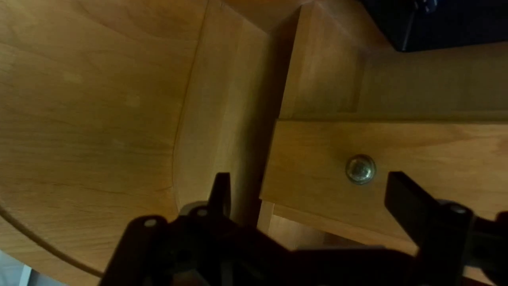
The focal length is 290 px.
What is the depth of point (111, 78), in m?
0.285
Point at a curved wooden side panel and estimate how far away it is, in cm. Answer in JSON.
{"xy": [91, 131], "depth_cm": 27.6}
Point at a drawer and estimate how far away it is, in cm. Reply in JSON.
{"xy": [313, 159], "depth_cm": 24.6}
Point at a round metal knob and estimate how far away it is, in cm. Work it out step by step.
Position in the image: (360, 169)
Edge pixels: (347, 162), (374, 176)
Size in pixels = √((374 - 347)² + (176 - 162)²) = 30 px
Real size ≈ 2.0 cm
Depth = focal length × real size / size in pixels = 290 × 2.0 / 30 = 19.3 cm
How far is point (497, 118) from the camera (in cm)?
17.4
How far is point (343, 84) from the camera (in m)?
0.363
